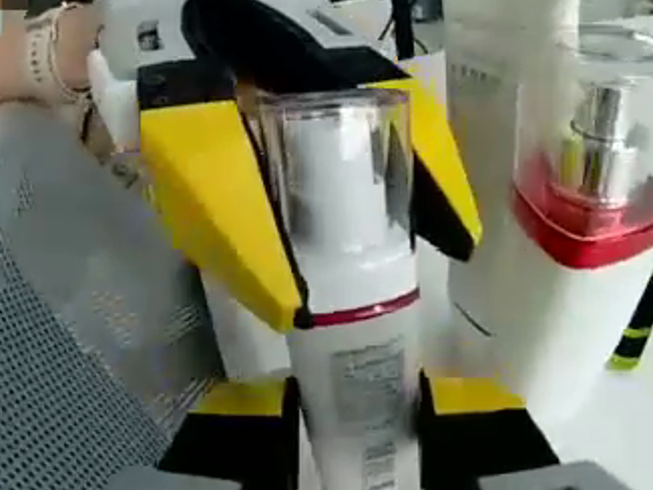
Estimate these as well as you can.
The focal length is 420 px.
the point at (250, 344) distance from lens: 23.8 cm
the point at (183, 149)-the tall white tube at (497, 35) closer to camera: the point at (183, 149)
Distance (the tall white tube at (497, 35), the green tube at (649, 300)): 18.6 cm
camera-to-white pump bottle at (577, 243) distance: 8.4 cm
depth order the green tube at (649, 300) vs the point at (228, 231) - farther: the green tube at (649, 300)
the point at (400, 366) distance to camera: 8.8 cm
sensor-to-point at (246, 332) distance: 24.5 cm
